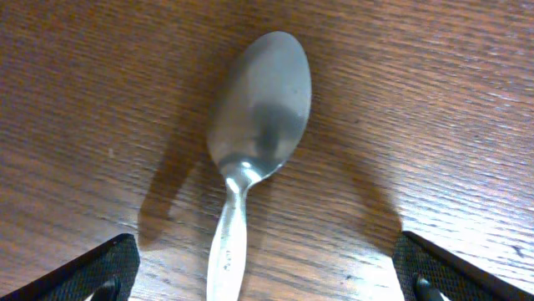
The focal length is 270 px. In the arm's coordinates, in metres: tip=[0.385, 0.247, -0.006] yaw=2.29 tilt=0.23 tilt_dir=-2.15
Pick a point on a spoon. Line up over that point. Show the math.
Spoon: pixel (260, 112)
Where the gripper would land: (266, 241)
Offset right in the picture: about -0.002 m
Offset up in the picture: about 0.047 m
Picture right, in the arm's axes = (cos(yaw), sin(yaw)) = (cos(2.29), sin(2.29)) = (-0.659, 0.752)
Picture up, in the arm's axes = (-sin(yaw), cos(yaw)) = (-0.752, -0.659)
Move = offset right * picture right + offset up * picture up = -0.002 * (-0.659, 0.752) + 0.047 * (-0.752, -0.659) = (-0.034, -0.032) m
New position = tip + move = (0.385, 0.247) + (-0.034, -0.032) = (0.351, 0.215) m
Distance to move = sqrt((-0.034)^2 + (-0.032)^2) = 0.047 m
Lined up to begin with (within 0.02 m)? 0.047 >= 0.02, so no
